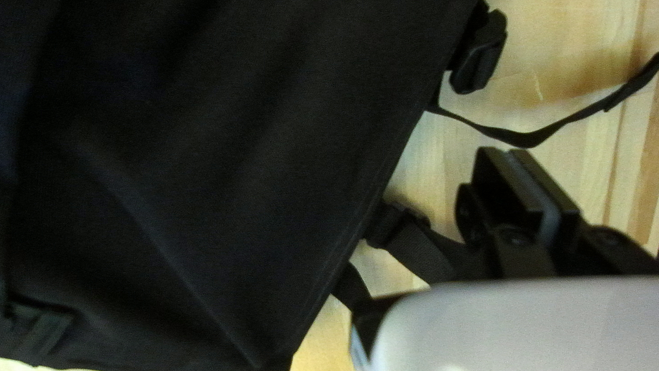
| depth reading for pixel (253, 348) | 212 millimeters |
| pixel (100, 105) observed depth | 144 millimeters |
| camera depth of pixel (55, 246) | 156 millimeters |
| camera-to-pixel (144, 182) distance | 154 millimeters |
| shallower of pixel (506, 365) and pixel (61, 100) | pixel (506, 365) |
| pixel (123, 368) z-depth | 207 millimeters |
